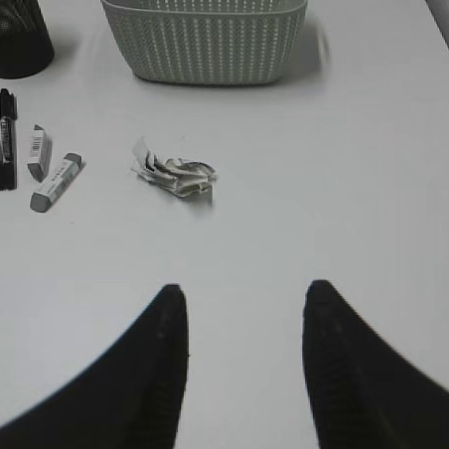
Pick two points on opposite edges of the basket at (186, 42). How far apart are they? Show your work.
Physical size ≈ 17.6 cm
Opposite edges: (116, 42), (294, 42)
Apparent size = 294 - 116 = 178 px
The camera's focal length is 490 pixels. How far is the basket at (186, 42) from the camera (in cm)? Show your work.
Distance = focal length * physical size / apparent size = 490 * 17.6 / 178 = 48.4 cm
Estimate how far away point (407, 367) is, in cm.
8.3
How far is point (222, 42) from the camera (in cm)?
47.0
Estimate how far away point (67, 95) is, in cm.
50.6
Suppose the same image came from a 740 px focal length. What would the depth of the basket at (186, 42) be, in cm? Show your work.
Distance = focal length * physical size / apparent size = 740 * 17.6 / 178 = 73.2 cm
